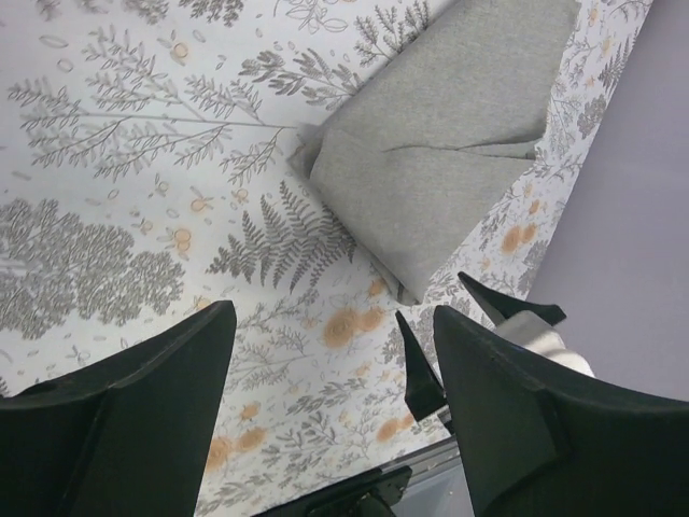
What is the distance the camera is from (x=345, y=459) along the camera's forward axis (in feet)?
1.76

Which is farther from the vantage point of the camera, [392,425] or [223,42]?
[392,425]

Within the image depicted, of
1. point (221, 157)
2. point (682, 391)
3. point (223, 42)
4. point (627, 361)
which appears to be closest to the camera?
point (223, 42)

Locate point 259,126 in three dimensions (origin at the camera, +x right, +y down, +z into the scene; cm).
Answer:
(-5.4, -9.6, 29.7)

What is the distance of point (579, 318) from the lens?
63.3cm

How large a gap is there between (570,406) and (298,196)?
29.2cm

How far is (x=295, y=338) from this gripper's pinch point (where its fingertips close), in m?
0.26

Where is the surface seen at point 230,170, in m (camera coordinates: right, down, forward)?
(-0.074, -0.065, 0.297)

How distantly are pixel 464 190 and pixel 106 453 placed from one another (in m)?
0.43

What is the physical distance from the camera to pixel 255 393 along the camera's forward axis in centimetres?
39.6

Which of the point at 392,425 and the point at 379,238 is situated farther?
the point at 392,425

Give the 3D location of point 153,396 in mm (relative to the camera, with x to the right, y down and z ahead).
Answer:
(-37, 27, 86)

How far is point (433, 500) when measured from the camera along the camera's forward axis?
765 millimetres

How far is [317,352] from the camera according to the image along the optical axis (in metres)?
0.42

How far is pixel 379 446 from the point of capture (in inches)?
22.56

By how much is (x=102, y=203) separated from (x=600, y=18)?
0.56 metres

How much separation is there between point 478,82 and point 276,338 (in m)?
0.31

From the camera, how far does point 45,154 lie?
9.07 inches

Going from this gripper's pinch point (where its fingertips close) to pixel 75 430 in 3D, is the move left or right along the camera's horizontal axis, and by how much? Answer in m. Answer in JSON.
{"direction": "left", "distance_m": 0.036}

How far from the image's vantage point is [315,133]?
32.5 centimetres

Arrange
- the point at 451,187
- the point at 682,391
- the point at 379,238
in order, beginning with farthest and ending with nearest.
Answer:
the point at 682,391
the point at 451,187
the point at 379,238

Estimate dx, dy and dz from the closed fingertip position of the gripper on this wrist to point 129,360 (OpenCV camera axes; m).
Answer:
(-0.044, 0.003, -0.058)

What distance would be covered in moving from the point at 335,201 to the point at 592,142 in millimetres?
502

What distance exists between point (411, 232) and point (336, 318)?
112 mm

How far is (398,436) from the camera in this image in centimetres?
59.5

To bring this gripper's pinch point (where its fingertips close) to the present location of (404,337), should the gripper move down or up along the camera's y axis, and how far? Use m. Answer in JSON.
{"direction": "down", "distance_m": 0.042}

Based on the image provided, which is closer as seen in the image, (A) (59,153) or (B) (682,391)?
(A) (59,153)
